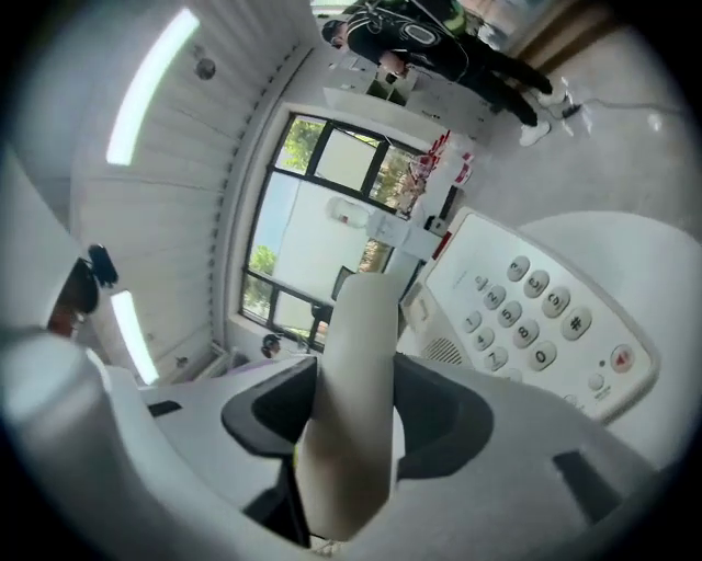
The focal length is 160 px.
**Could you estimate how far the surface at <264, 195> is from the camera? (Unit: meters)**
Approximately 2.33 m

**Could you estimate how far the surface at <240, 231> is from the camera? (Unit: meters)**
Approximately 2.24 m

**Could you estimate how far the surface at <420, 286> is from the camera? (Unit: meters)**
Approximately 0.21 m

**Could you estimate how far the surface at <271, 158> is from the camera? (Unit: meters)**
Approximately 2.11 m

**Could you estimate how far the surface at <439, 227> is from the camera? (Unit: meters)**
Approximately 1.62 m

**Could you estimate how far the surface at <397, 207> is from the camera? (Unit: meters)**
Approximately 2.03 m

